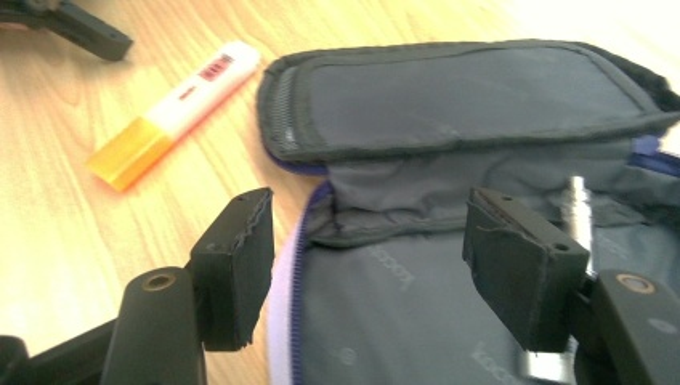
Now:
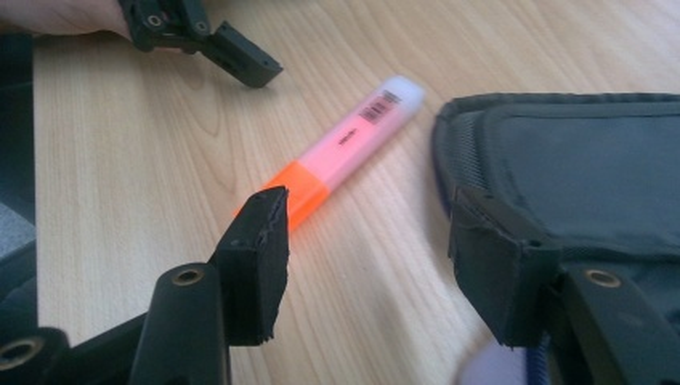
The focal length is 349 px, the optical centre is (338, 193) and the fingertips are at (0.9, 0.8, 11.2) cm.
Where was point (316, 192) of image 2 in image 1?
[159, 140]
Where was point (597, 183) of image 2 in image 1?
[374, 108]
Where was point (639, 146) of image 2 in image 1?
[414, 80]
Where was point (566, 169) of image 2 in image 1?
[354, 100]
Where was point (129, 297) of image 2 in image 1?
out of view
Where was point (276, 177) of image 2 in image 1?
[124, 131]
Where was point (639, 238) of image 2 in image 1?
[390, 141]
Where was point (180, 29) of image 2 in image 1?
[16, 5]
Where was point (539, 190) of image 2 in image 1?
[328, 116]
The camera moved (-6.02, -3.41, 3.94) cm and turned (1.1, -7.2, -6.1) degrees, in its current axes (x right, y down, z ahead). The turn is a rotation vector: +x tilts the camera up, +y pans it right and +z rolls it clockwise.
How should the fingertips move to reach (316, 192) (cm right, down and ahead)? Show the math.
Match in image 1: (159, 140)
Lens distortion: small
Corrected for the turn = (159, 140) rotated by (-1.1, 7.2, 6.1) degrees = (217, 134)
Parallax in x = 217 - 316 = -99 px
Pixels from centre = 217 - 338 = -121 px
Depth = (focal length * move right - pixels from centre * move ahead) / parallax = (349 * (-6.02) - (-121) * 3.94) / (-99) = (-2100.98 - (-476.74)) / (-99) = -1624.24 / (-99) = 16.4 cm
Right of the camera = (x - centre x) * depth / focal length = (316 - 338) * 16.4 / 349 = -1.0 cm
Down from the camera = (y - centre y) * depth / focal length = (192 - 193) * 16.4 / 349 = 0.0 cm
Offset = (right, down, depth) - fingertips = (-1.0, 0.0, 16.4) - (0.9, 0.8, 11.2) = (-1.9, -0.8, 5.2) cm
Would closing now pinch that exact spot? no
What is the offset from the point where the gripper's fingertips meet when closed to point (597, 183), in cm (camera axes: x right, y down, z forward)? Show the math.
Match in image 1: (374, 108)
Lens distortion: small
Corrected for the turn = (374, 108) rotated by (-1.1, 7.2, 6.1) degrees = (428, 120)
Parallax in x = 428 - 597 = -169 px
Pixels from centre = 428 - 338 = 90 px
Depth = (focal length * move right - pixels from centre * move ahead) / parallax = (349 * (-6.02) - 90 * 3.94) / (-169) = (-2100.98 - 354.6) / (-169) = -2455.58 / (-169) = 14.5 cm
Right of the camera = (x - centre x) * depth / focal length = (597 - 338) * 14.5 / 349 = 10.8 cm
Down from the camera = (y - centre y) * depth / focal length = (183 - 193) * 14.5 / 349 = -0.4 cm
Offset = (right, down, depth) - fingertips = (10.8, -0.4, 14.5) - (0.9, 0.8, 11.2) = (9.9, -1.2, 3.3) cm
Would closing now pinch that exact spot? no
